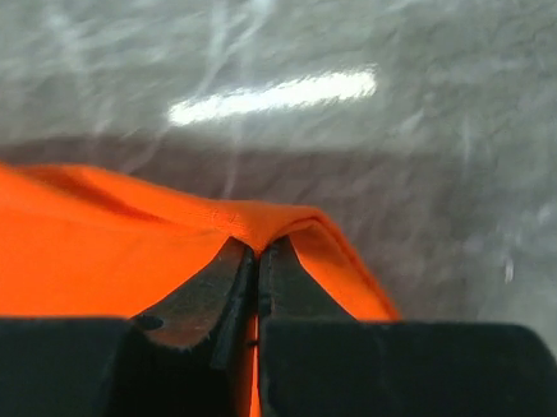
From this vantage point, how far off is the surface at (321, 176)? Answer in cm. It's roughly 26.8 centimeters from the lens.
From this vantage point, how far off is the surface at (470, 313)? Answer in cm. It's roughly 25.0 centimeters from the lens.
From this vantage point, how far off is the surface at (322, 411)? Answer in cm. It's roughly 3.1 centimeters from the lens.
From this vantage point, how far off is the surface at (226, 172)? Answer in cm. It's roughly 29.3 centimeters from the lens.
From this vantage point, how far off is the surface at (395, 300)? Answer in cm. It's roughly 26.5 centimeters from the lens.
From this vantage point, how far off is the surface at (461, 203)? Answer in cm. It's roughly 24.1 centimeters from the lens.
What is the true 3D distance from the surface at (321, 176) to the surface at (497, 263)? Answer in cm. approx 9.6 centimeters
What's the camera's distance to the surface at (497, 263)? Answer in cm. Roughly 24.0 centimeters from the viewpoint.
